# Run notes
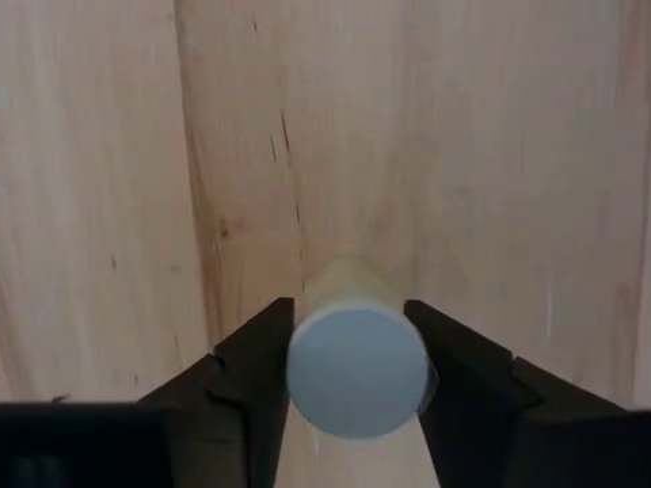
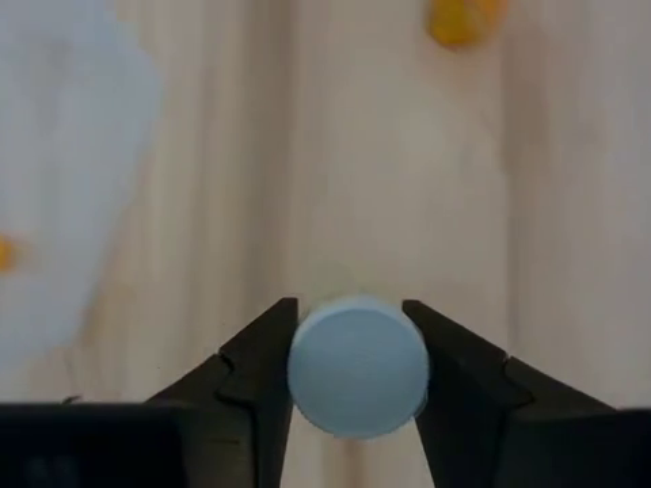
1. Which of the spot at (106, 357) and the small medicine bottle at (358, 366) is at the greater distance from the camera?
The spot at (106, 357).
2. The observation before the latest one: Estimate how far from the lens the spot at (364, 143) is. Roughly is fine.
0.13 metres.
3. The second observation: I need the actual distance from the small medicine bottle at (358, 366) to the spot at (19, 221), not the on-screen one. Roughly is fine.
0.26 metres.
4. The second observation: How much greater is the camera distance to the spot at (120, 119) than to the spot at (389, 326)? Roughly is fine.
0.17 metres.
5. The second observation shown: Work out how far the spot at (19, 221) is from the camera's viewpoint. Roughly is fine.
0.25 metres.
